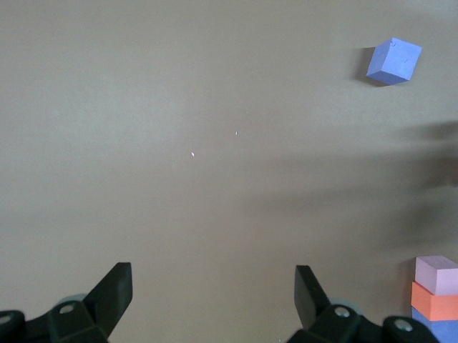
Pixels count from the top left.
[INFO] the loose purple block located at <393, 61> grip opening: 8.8 centimetres.
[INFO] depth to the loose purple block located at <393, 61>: 51.0 centimetres.
